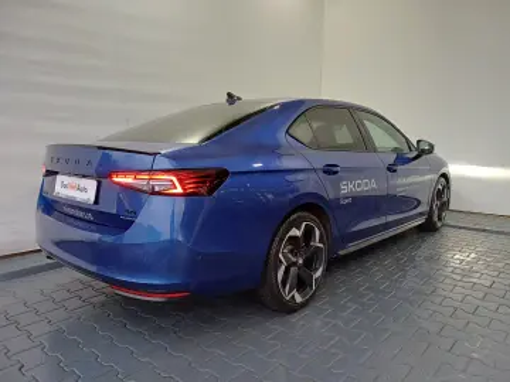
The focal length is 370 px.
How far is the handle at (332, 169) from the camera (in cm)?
248.4
